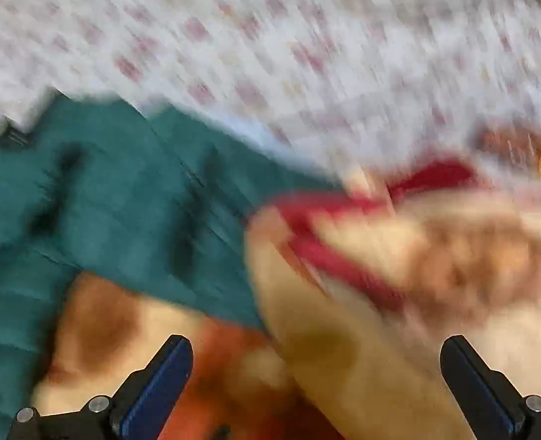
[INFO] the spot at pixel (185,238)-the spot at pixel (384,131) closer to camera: the spot at pixel (185,238)
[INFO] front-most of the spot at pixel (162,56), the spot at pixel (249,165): the spot at pixel (249,165)
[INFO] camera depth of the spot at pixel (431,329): 185 mm
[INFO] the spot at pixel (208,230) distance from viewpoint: 249 mm
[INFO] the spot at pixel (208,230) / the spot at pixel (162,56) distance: 296 mm
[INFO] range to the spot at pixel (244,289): 228 mm
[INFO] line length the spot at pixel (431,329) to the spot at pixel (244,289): 142 mm
